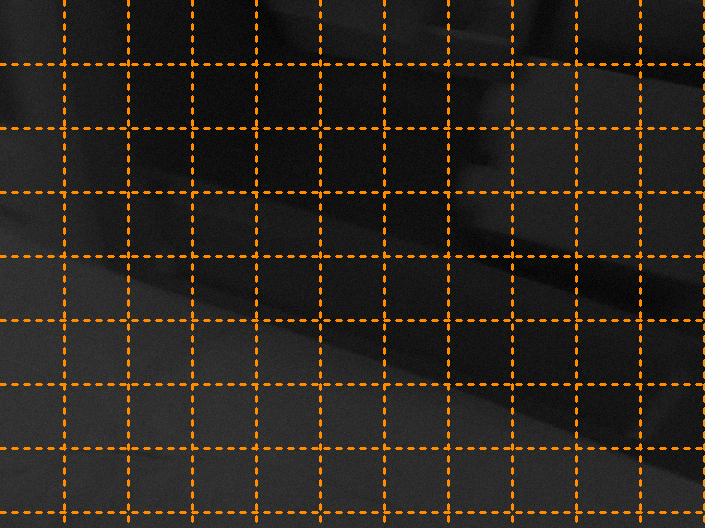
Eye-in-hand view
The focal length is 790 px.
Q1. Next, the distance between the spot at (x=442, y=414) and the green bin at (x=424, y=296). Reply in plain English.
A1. I get 45 mm.

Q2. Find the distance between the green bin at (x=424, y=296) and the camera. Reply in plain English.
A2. I'd estimate 138 mm.

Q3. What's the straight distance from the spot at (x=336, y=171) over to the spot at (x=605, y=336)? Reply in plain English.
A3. Looks like 74 mm.

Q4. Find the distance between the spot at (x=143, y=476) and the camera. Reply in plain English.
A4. Approximately 183 mm.

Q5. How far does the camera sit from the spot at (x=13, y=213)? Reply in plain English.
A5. The depth is 161 mm.

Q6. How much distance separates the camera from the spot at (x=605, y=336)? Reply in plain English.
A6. 131 mm.

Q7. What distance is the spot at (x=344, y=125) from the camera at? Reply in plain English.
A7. It's roughly 182 mm from the lens.

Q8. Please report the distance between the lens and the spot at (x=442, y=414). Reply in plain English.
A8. Close to 173 mm.

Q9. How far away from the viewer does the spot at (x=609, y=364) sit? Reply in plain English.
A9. Depth: 132 mm.

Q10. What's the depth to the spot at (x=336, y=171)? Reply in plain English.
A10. The spot at (x=336, y=171) sits about 181 mm away.

